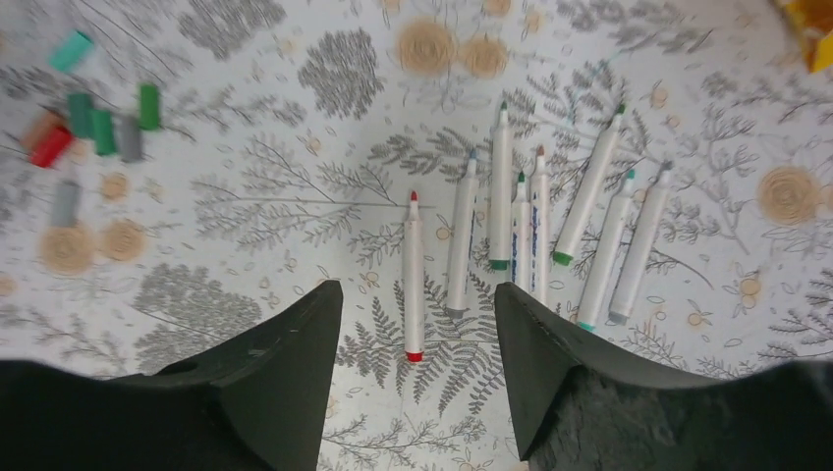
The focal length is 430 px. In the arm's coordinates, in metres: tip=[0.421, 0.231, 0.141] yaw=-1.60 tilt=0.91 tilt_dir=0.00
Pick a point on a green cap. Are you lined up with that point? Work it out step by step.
Green cap: pixel (562, 259)
Spot straight below the gripper: (429, 275)
Error right in the picture ≈ 0.088 m
Error up in the picture ≈ 0.011 m
Picture right, in the arm's axes = (cos(yaw), sin(yaw)) = (cos(-1.60), sin(-1.60)) = (-0.029, -1.000)
Picture up, in the arm's axes = (-sin(yaw), cos(yaw)) = (1.000, -0.029)
Move = error right * picture right + error up * picture up = 0.088 * (-0.029, -1.000) + 0.011 * (1.000, -0.029) = (0.008, -0.088) m
Target = tip + move = (0.421, 0.231) + (0.008, -0.088) = (0.429, 0.143) m
Length of the move = sqrt(0.008^2 + (-0.088)^2) = 0.088 m
Lined up (within 0.02 m)? 0.088 >= 0.02, so no
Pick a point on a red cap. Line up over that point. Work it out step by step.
Red cap: pixel (56, 141)
Spot straight below the gripper: (429, 275)
Error right in the picture ≈ -0.259 m
Error up in the picture ≈ 0.093 m
Picture right, in the arm's axes = (cos(yaw), sin(yaw)) = (cos(-1.60), sin(-1.60)) = (-0.029, -1.000)
Picture up, in the arm's axes = (-sin(yaw), cos(yaw)) = (1.000, -0.029)
Move = error right * picture right + error up * picture up = -0.259 * (-0.029, -1.000) + 0.093 * (1.000, -0.029) = (0.101, 0.256) m
Target = tip + move = (0.421, 0.231) + (0.101, 0.256) = (0.522, 0.487) m
Length of the move = sqrt(0.101^2 + 0.256^2) = 0.275 m
Lined up to begin with (within 0.02 m)? 0.275 >= 0.02, so no
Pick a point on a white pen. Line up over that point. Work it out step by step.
White pen: pixel (571, 235)
Spot straight below the gripper: (429, 275)
Error right in the picture ≈ 0.092 m
Error up in the picture ≈ 0.026 m
Picture right, in the arm's axes = (cos(yaw), sin(yaw)) = (cos(-1.60), sin(-1.60)) = (-0.029, -1.000)
Picture up, in the arm's axes = (-sin(yaw), cos(yaw)) = (1.000, -0.029)
Move = error right * picture right + error up * picture up = 0.092 * (-0.029, -1.000) + 0.026 * (1.000, -0.029) = (0.023, -0.093) m
Target = tip + move = (0.421, 0.231) + (0.023, -0.093) = (0.444, 0.138) m
Length of the move = sqrt(0.023^2 + (-0.093)^2) = 0.096 m
Lined up to begin with (within 0.02 m)? 0.096 >= 0.02, so no
